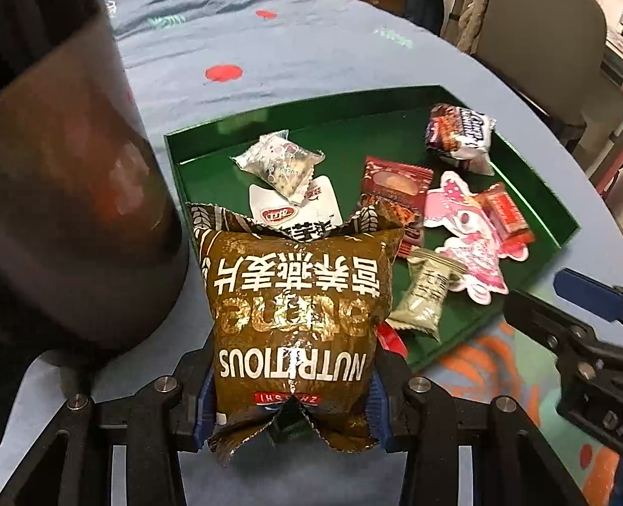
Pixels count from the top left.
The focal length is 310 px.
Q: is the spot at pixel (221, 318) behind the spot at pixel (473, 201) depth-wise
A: no
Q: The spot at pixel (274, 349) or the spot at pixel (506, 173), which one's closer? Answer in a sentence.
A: Comparing how far the spot at pixel (506, 173) and the spot at pixel (274, 349) are from the camera, the nearer is the spot at pixel (274, 349).
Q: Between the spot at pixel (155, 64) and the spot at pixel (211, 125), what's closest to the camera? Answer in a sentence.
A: Comparing the spot at pixel (155, 64) with the spot at pixel (211, 125), the nearer to the camera is the spot at pixel (211, 125).
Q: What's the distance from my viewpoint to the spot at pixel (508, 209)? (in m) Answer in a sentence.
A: Measured from the camera, the spot at pixel (508, 209) is 0.214 m away.
